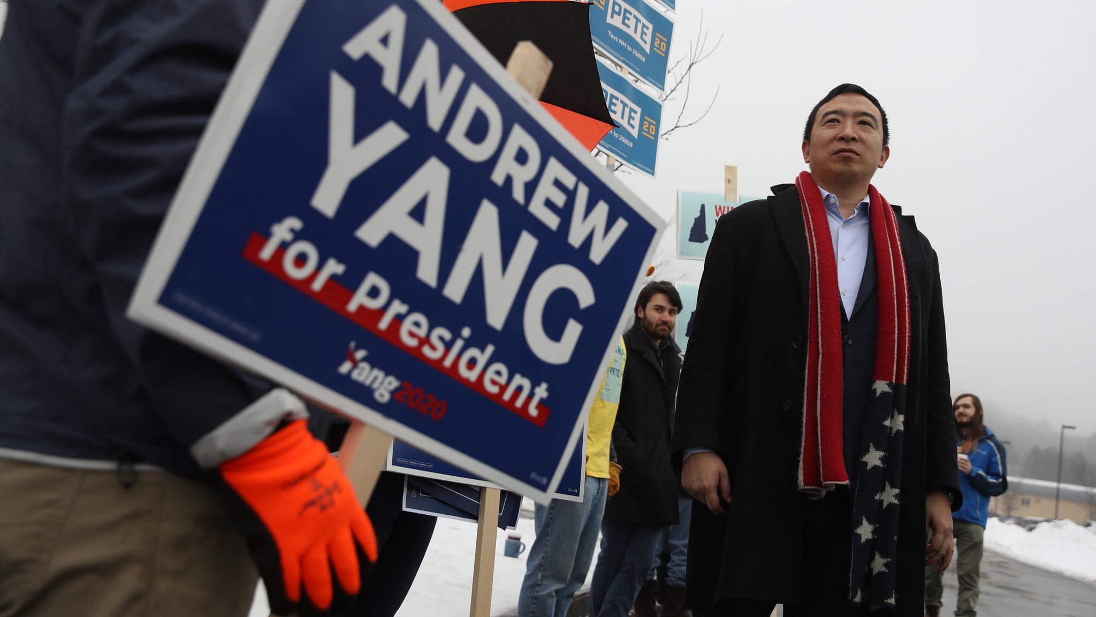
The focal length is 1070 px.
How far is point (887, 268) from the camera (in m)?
2.08
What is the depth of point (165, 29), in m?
1.19
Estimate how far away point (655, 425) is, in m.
3.62
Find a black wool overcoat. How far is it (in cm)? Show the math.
Location: (770, 405)
Edge pixels: (790, 185), (793, 603)
Size in the image = √((793 - 790)² + (603 - 185)²) = 418 px
Physical size ≈ 80.3 cm
Distance = focal length · physical size / size in the image = 1070 · 80.3 / 418 = 205.6 cm
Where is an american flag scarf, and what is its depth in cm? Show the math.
Location: (881, 399)
Edge pixels: (806, 171), (872, 606)
Size in the image = √((872 - 806)² + (606 - 171)²) = 440 px
Physical size ≈ 81.9 cm
Distance = focal length · physical size / size in the image = 1070 · 81.9 / 440 = 199.2 cm
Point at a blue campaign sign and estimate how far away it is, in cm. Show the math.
Location: (455, 473)
Edge pixels: (387, 463), (584, 478)
Size in the image = √((584 - 387)² + (478 - 463)²) = 198 px
Physical size ≈ 42.6 cm
Distance = focal length · physical size / size in the image = 1070 · 42.6 / 198 = 230.2 cm
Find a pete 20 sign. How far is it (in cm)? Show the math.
Location: (630, 122)
Edge pixels: (603, 62), (648, 174)
Size in the image = √((648 - 603)² + (174 - 62)²) = 121 px
Physical size ≈ 48.9 cm
Distance = focal length · physical size / size in the image = 1070 · 48.9 / 121 = 432.4 cm
